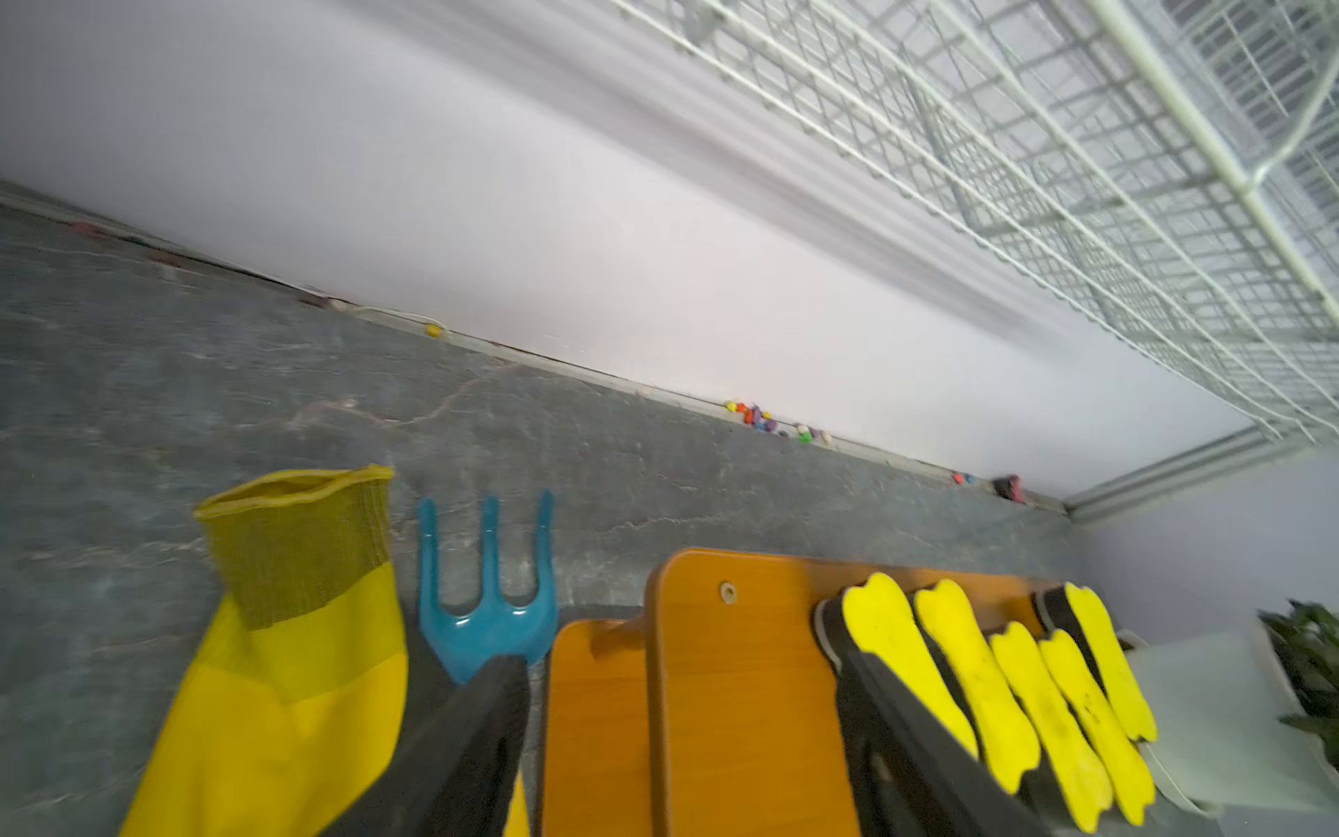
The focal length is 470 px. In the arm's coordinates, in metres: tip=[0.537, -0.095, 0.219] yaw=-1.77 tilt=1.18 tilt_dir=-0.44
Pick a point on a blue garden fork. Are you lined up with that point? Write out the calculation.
Blue garden fork: at (499, 629)
Where the gripper would land if lowered vertically: (480, 746)
Gap right in the image: about -0.004 m
Gap up in the image: about 0.049 m
Image right, in the arm's axes = (cos(yaw), sin(yaw)) = (cos(-1.77), sin(-1.77)) = (-0.198, -0.980)
Image up, in the arm's axes = (-sin(yaw), cos(yaw)) = (0.980, -0.198)
Move = gap right * image right + gap up * image up = -0.004 * (-0.198, -0.980) + 0.049 * (0.980, -0.198) = (0.049, -0.006) m
Target = tip + move = (0.537, -0.095) + (0.049, -0.006) = (0.586, -0.101) m
Distance to move = sqrt(0.049^2 + (-0.006)^2) = 0.049 m
Lined up (within 0.02 m)? 0.049 >= 0.02, so no
